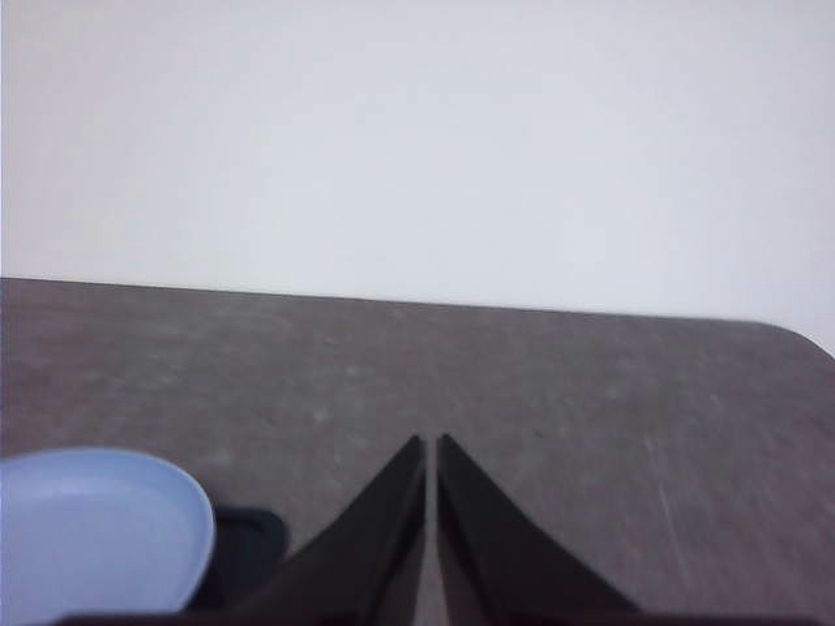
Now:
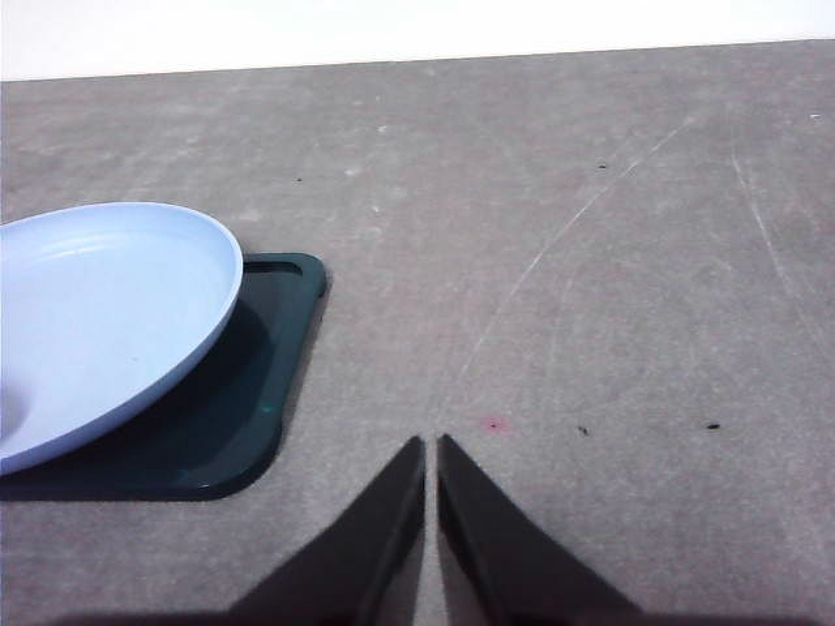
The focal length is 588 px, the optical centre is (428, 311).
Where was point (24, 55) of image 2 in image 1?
[30, 258]
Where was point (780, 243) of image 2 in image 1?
[682, 533]
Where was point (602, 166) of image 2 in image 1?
[537, 432]
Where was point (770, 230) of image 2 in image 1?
[674, 518]
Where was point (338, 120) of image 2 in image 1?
[312, 357]
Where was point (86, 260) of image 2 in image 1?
[65, 502]
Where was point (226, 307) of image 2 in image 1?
[194, 583]
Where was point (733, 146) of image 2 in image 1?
[647, 424]
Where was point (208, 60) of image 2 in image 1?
[201, 281]
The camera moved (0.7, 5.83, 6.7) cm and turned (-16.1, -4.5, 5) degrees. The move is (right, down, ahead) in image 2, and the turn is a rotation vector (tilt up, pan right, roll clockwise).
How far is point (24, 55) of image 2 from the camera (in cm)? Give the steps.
In image 1: (30, 258)
Lens distortion: small
Without the rotation = (30, 258) rotated by (16.1, 4.5, -5) degrees = (64, 124)
Shift in y = 124 − 55 = 69 px
Pixels from centre = 124 − 311 = -187 px
Depth = (focal length × move down − pixels from centre × move ahead) / shift = (588 × 5.83 − (-187) × 6.7) / 69 = (3428.04 − (-1252.9)) / 69 = 4680.94 / 69 = 67.8 cm
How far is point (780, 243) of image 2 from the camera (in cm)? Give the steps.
In image 1: (682, 533)
Lens distortion: small
Without the rotation = (682, 533) rotated by (16.1, 4.5, -5) degrees = (733, 339)
Shift in y = 339 − 243 = 96 px
Pixels from centre = 339 − 311 = 28 px
Depth = (focal length × move down − pixels from centre × move ahead) / shift = (588 × 5.83 − 28 × 6.7) / 96 = (3428.04 − 187.6) / 96 = 3240.44 / 96 = 33.8 cm
